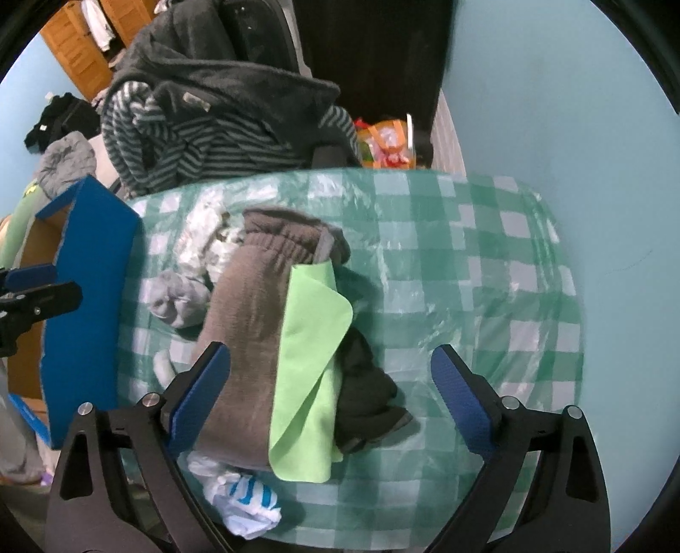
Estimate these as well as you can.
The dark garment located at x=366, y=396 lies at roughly 16.8 cm from the camera.
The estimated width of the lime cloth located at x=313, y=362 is 4.4 cm.
